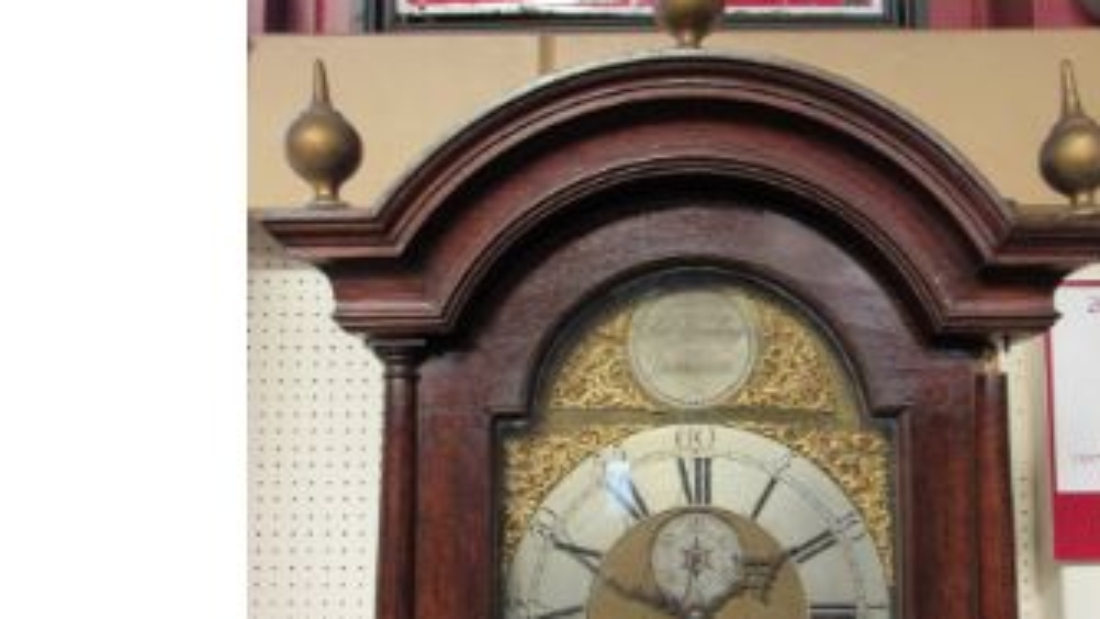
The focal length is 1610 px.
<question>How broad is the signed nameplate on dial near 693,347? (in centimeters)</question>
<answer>About 9.8 centimeters.</answer>
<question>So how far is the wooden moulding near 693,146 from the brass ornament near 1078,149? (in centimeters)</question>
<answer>About 28.5 centimeters.</answer>
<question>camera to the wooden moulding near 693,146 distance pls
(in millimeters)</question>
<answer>About 1207 millimeters.</answer>
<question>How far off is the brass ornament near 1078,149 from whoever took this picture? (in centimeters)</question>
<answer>About 119.2 centimeters.</answer>
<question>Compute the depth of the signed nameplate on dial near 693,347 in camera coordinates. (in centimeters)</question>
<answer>About 124.4 centimeters.</answer>
